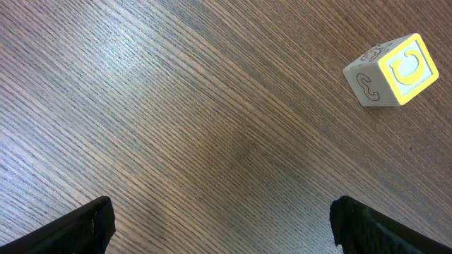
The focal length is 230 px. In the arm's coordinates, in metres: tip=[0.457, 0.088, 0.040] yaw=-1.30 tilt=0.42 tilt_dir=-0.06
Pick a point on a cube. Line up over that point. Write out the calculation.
Cube: pixel (393, 71)
Spot straight below the gripper: (213, 175)
Gap right in the picture ≈ 0.096 m
Gap up in the picture ≈ 0.064 m
Picture right, in the arm's axes = (cos(yaw), sin(yaw)) = (cos(-1.30), sin(-1.30)) = (0.267, -0.964)
Picture up, in the arm's axes = (-sin(yaw), cos(yaw)) = (0.964, 0.267)
Move = gap right * picture right + gap up * picture up = 0.096 * (0.267, -0.964) + 0.064 * (0.964, 0.267) = (0.087, -0.075) m
Target = tip + move = (0.457, 0.088) + (0.087, -0.075) = (0.544, 0.013) m
Length of the move = sqrt(0.087^2 + (-0.075)^2) = 0.115 m
Lined up to begin with (within 0.02 m)? 0.115 >= 0.02, so no
